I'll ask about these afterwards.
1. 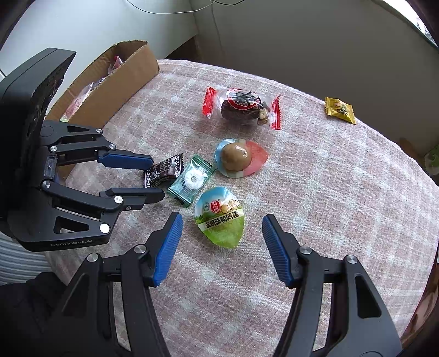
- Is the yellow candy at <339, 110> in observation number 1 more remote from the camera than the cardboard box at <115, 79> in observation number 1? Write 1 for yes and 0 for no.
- 0
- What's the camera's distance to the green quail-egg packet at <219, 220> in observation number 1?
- 12.9 centimetres
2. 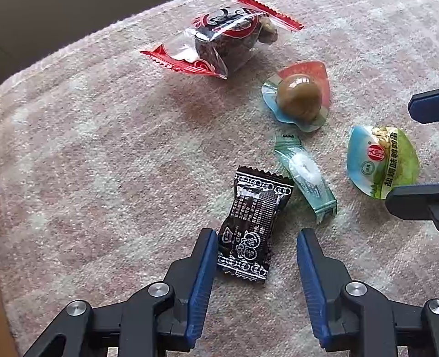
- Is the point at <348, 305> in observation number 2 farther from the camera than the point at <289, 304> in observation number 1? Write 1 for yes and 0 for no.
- 0
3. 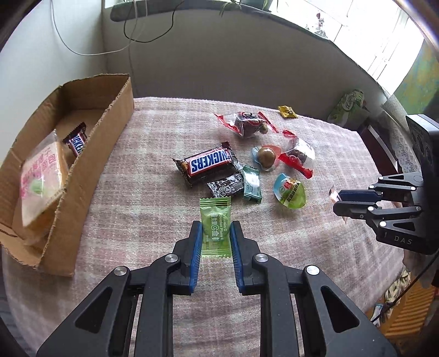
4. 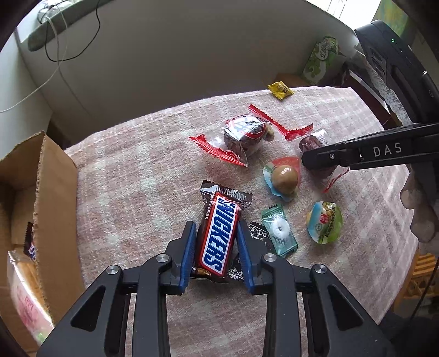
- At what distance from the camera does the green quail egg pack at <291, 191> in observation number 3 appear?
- 18.8 centimetres
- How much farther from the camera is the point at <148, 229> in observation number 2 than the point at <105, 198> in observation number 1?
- 2.9 centimetres
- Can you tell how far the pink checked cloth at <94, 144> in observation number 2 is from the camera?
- 14.8 centimetres
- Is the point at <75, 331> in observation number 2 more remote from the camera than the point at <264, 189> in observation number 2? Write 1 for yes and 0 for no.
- 0
